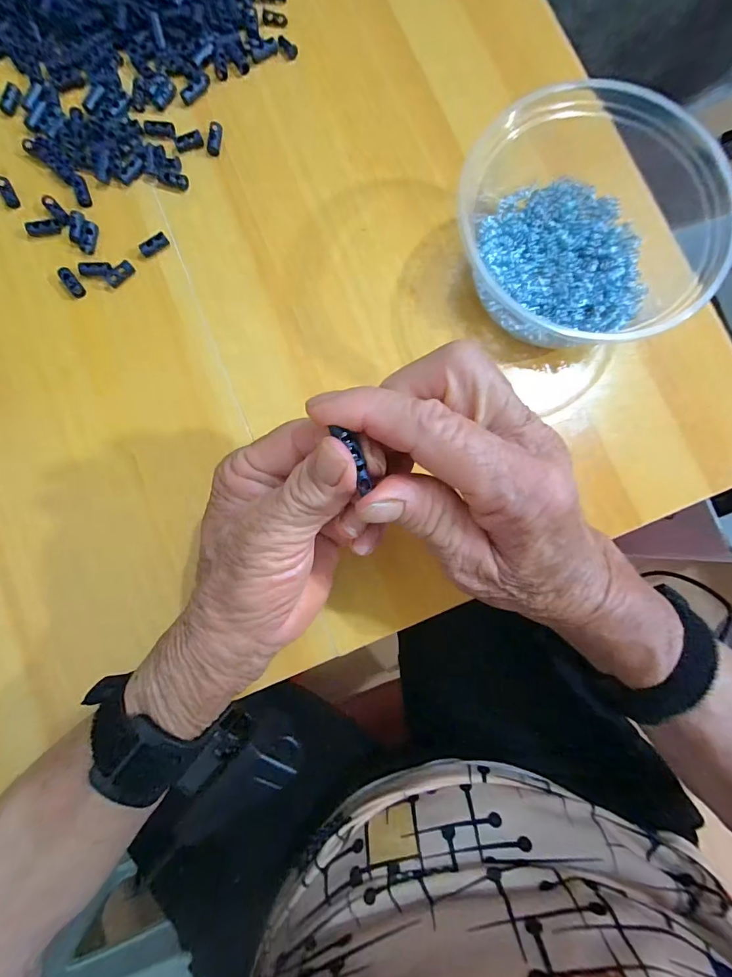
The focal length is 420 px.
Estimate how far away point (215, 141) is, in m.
0.273
